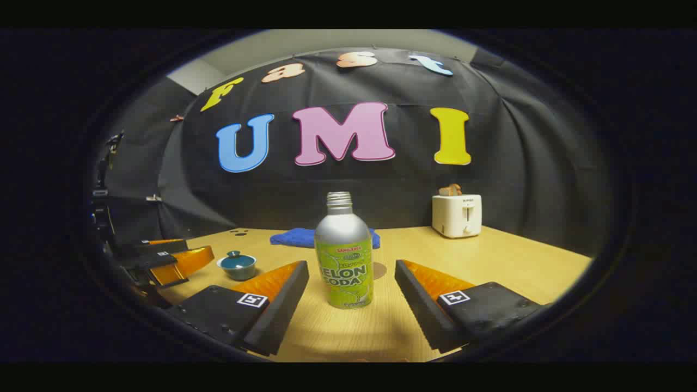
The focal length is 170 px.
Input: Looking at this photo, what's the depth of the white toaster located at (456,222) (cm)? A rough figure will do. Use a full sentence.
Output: From the viewpoint of this photo, the white toaster located at (456,222) is 50 centimeters away.
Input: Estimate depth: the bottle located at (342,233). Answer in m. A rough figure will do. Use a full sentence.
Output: From where the picture was taken, the bottle located at (342,233) is about 0.18 meters away.
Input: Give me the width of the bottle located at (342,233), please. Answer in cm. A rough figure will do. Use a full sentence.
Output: To fit around the bottle located at (342,233), the fingers should spread 6 centimeters.
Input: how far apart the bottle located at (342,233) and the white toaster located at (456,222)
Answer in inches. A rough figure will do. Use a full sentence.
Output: The distance separating the bottle located at (342,233) and the white toaster located at (456,222) is roughly 19 inches.
